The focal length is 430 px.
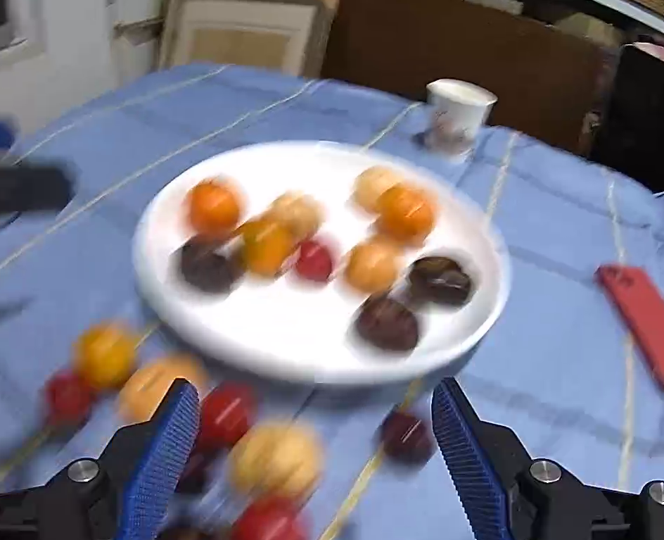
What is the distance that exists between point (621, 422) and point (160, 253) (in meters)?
0.335

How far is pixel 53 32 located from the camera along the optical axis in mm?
1020

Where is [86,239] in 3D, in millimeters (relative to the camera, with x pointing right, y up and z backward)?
(-199, 25, -312)

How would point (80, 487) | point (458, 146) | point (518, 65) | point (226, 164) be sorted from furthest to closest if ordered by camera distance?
point (518, 65) → point (458, 146) → point (226, 164) → point (80, 487)

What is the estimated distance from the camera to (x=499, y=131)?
0.571 meters

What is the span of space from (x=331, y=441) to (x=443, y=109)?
0.373m

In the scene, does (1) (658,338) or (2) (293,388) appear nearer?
(2) (293,388)

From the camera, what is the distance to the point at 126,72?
4.499ft

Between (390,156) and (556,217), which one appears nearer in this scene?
(556,217)

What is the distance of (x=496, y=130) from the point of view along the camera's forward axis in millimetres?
570

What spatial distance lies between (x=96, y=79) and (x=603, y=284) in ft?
5.199

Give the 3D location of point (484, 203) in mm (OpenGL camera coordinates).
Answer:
(157, 68, -423)

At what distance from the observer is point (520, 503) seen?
0.070m

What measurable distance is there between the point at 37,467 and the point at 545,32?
1358 millimetres

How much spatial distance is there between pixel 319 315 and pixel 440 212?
0.491 feet

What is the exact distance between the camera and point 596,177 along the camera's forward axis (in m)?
0.524

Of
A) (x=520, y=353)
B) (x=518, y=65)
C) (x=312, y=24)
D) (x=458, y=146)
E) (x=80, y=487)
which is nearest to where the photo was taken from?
(x=80, y=487)

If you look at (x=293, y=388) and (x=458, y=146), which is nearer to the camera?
(x=293, y=388)

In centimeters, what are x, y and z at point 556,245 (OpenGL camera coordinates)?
(22.0, 2.4, -38.4)

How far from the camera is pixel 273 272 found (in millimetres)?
283

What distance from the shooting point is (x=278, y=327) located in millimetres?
262

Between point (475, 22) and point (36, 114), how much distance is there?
4.591 ft

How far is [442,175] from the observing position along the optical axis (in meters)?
0.459
